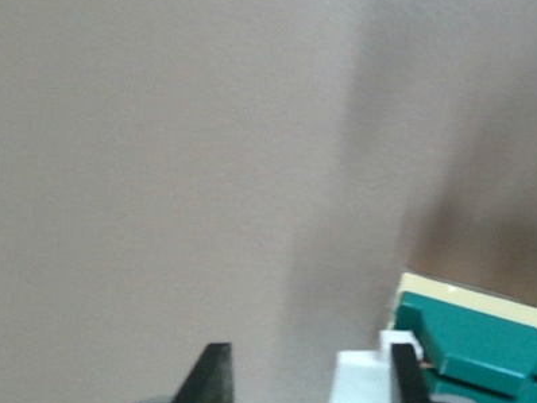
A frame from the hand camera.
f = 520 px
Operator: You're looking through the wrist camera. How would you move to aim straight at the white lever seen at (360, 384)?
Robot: 1.7 centimeters right, 0.5 centimeters down
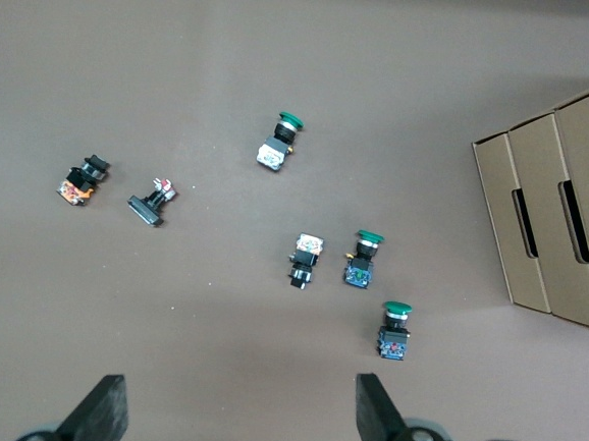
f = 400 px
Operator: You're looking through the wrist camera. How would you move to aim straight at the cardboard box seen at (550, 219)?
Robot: 32.9 centimeters right, 5.7 centimeters up
